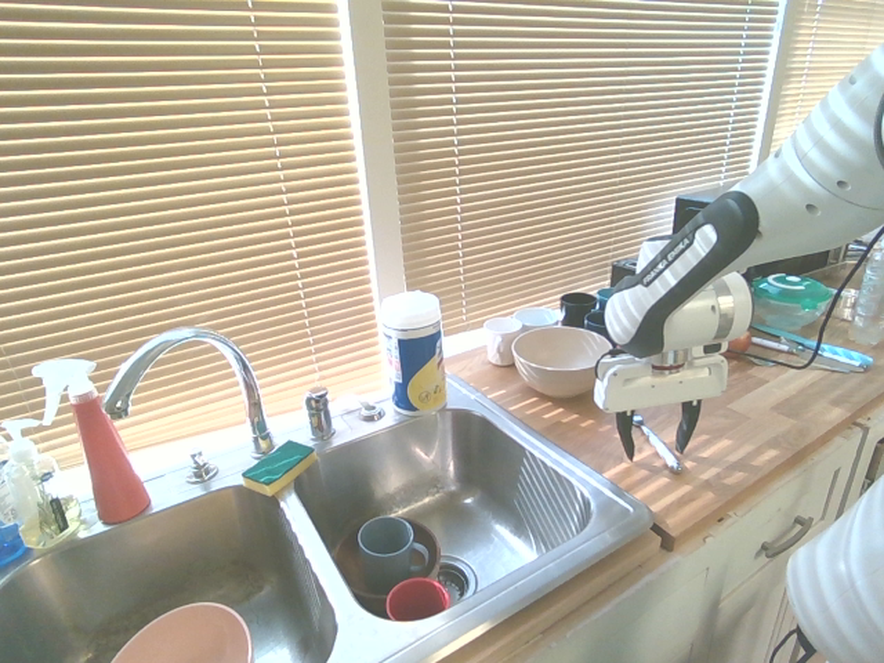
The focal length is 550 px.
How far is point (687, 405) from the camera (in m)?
0.835
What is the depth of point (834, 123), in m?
0.428
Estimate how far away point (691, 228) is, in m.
0.549
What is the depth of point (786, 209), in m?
0.478
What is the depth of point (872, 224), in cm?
46.3
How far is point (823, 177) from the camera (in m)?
0.447
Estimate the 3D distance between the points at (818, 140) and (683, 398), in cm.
46.0
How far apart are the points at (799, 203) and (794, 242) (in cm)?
3.8
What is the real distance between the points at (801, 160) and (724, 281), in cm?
21.9
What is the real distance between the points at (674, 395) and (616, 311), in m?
0.238
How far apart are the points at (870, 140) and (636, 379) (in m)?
0.448
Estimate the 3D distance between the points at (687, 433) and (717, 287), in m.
0.293
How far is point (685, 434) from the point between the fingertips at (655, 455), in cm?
5.7
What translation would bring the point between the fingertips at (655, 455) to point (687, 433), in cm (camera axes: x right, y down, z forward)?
4.2, -3.9, -1.9
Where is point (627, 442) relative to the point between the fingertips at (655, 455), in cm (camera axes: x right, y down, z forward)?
-5.4, -2.6, -2.9
